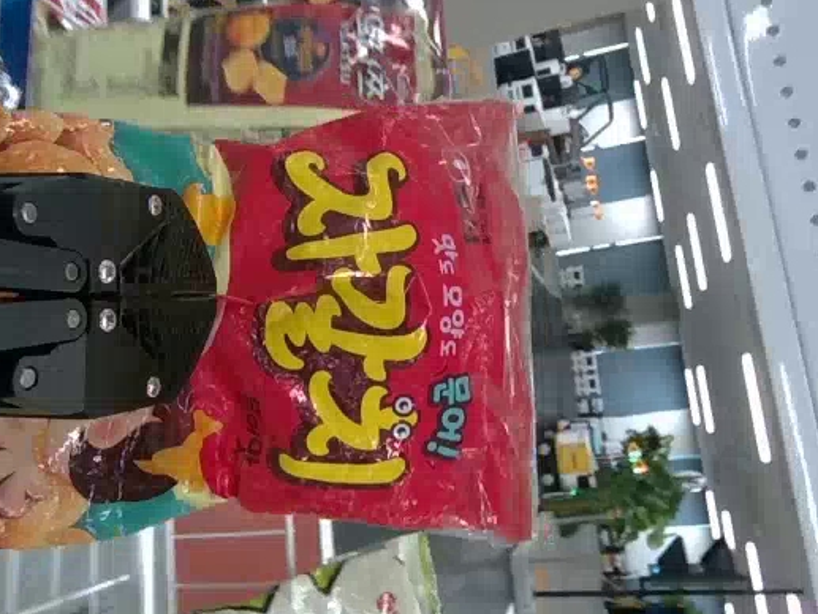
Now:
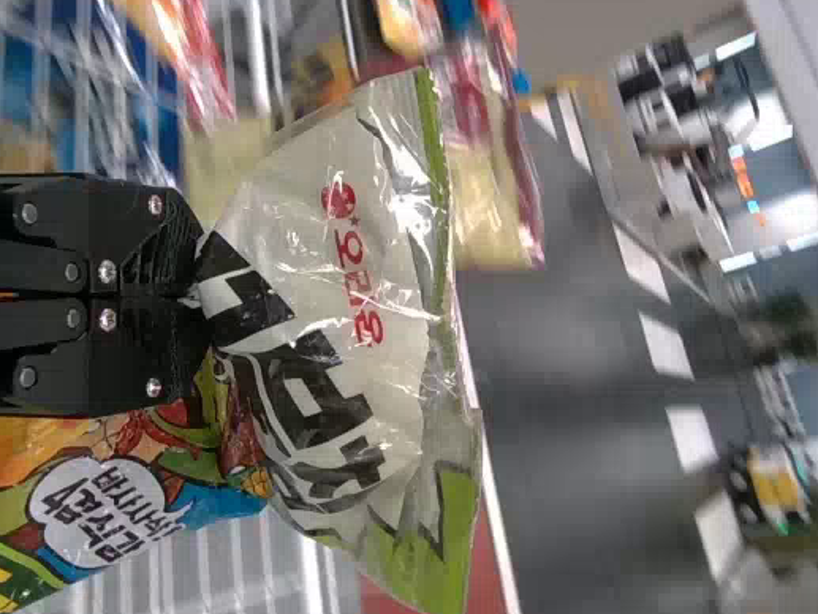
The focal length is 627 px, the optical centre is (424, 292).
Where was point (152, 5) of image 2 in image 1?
out of view
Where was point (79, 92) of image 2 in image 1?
out of view
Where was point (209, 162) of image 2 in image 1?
[70, 65]
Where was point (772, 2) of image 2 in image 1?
[729, 27]
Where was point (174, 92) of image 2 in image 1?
out of view
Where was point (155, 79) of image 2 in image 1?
out of view
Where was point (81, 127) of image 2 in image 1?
out of view
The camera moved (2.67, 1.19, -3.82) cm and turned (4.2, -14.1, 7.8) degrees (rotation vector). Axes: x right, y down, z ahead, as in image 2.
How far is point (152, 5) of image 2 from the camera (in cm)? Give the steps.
Same point in image 1: out of view, so can't triangulate
Depth ≈ 47.0 cm
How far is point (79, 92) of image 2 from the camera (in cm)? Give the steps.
Same point in image 1: out of view, so can't triangulate
Depth ≈ 44.2 cm
